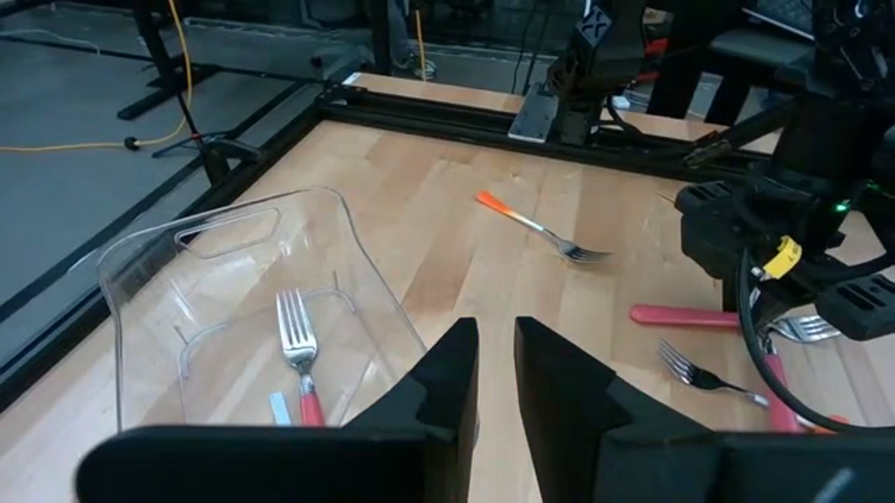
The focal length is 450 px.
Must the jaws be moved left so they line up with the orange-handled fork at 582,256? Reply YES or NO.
NO
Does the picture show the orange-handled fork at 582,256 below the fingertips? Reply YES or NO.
NO
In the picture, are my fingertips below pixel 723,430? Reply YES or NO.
NO
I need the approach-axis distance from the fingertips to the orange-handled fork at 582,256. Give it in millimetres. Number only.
339
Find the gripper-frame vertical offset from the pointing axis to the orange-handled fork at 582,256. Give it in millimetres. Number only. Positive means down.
103
